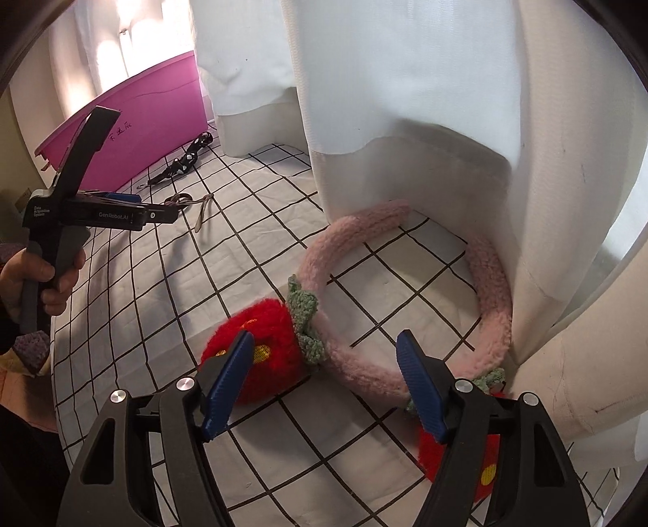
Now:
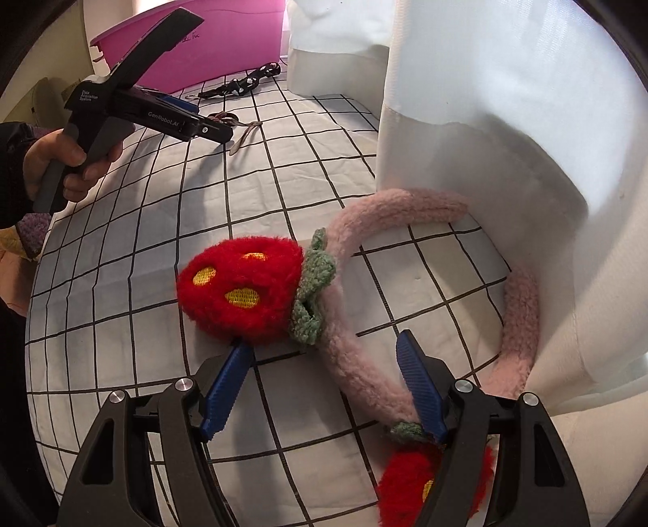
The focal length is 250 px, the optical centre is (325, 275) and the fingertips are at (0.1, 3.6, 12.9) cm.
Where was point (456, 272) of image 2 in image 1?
[418, 264]
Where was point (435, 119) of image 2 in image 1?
[354, 147]
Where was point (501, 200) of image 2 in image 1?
[436, 188]
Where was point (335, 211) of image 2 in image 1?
[300, 253]
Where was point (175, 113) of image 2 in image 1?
[123, 207]
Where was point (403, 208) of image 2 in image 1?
[355, 231]
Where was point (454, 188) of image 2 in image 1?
[393, 195]
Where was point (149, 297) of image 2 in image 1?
[171, 373]
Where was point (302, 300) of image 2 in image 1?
[301, 331]
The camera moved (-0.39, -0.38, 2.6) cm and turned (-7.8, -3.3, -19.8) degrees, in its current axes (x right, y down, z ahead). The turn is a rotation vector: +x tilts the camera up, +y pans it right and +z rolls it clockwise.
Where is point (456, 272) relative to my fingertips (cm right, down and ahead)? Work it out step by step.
In image 1: (418, 264)
Lens distortion: too large to triangulate
Depth by eye ≈ 15.3 cm
Right of the camera ≈ 8.9 cm
Down from the camera ≈ -0.2 cm
Offset = (right, down, depth) − fingertips = (8.9, -0.2, 15.3) − (0.1, 3.6, 12.9) = (8.8, -3.8, 2.4) cm
Between the fingers? no
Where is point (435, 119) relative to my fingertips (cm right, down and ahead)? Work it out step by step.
In image 1: (354, 147)
Lens distortion: too large to triangulate
Depth by eye ≈ 11.3 cm
Right of the camera ≈ 6.4 cm
Down from the camera ≈ -9.0 cm
Offset = (right, down, depth) − fingertips = (6.4, -9.0, 11.3) − (0.1, 3.6, 12.9) = (6.3, -12.6, -1.6) cm
Between the fingers? no
